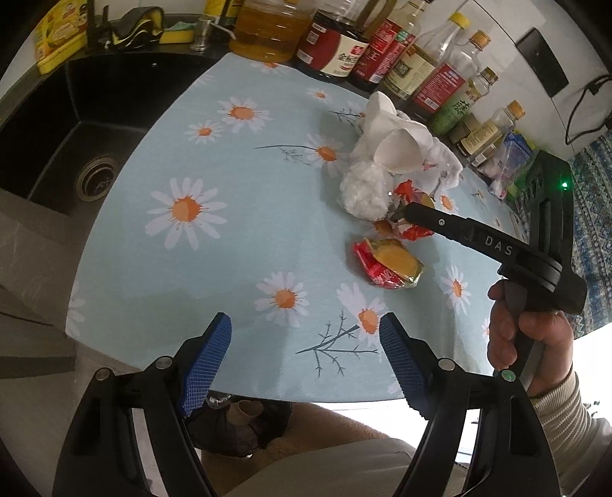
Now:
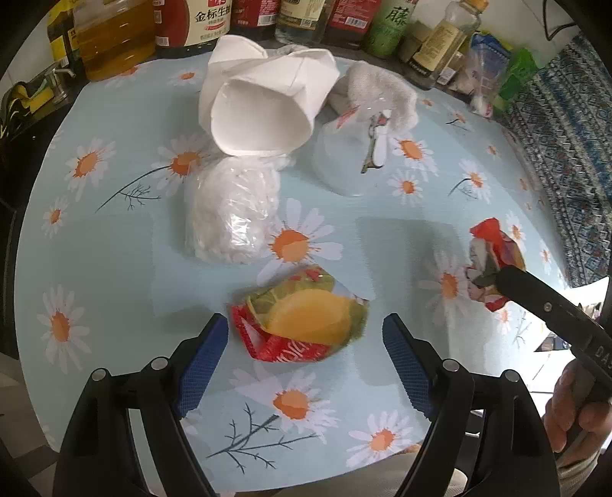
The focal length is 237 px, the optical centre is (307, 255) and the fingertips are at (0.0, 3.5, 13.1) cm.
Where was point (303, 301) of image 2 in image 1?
[395, 251]
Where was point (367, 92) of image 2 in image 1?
[437, 158]
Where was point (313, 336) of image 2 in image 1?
[399, 270]
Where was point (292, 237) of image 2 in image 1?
[385, 223]
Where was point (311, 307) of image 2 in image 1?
[399, 255]
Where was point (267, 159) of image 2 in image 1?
[387, 174]
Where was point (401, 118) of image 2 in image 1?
[451, 179]
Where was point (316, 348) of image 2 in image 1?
[397, 278]
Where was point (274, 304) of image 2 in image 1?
[379, 247]
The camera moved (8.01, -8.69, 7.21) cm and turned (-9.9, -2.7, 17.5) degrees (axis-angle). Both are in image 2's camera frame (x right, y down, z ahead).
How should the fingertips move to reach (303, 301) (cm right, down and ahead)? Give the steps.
Same point in image 1: (395, 251)
Lens distortion: small
Without the rotation = (395, 251) rotated by (9.9, 2.7, -17.5) degrees = (399, 180)
Disparity in y = 180 − 301 = -121 px
Pixels from centre = 180 − 255 = -75 px
Depth = (focal length × move down − pixels from centre × move ahead) ÷ disparity = (237 × (-8.69) − (-75) × 7.21) ÷ (-121) = (-2059.53 − (-540.75)) ÷ (-121) = -1518.78 ÷ (-121) = 12.6 cm
Right of the camera = (x − centre x) × depth ÷ focal length = (303 − 307) × 12.6 ÷ 237 = -0.2 cm
Down from the camera = (y − centre y) × depth ÷ focal length = (301 − 255) × 12.6 ÷ 237 = 2.4 cm
From the fingertips = (right, down, depth) − fingertips = (-0.2, 2.4, 12.6) − (0.0, 3.5, 13.1) = (-0.2, -1.1, -0.5) cm
If I closed now, would that point be between the fingertips? maybe
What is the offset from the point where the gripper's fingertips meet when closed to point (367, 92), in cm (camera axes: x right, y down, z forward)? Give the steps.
Same point in image 1: (437, 158)
Lens distortion: too large to triangulate
Depth ≈ 14.0 cm
Right of the camera ≈ 4.4 cm
Down from the camera ≈ -12.0 cm
From the fingertips = (right, down, depth) − fingertips = (4.4, -12.0, 14.0) − (0.0, 3.5, 13.1) = (4.4, -15.5, 0.9) cm
If I closed now, would that point be between the fingertips? no
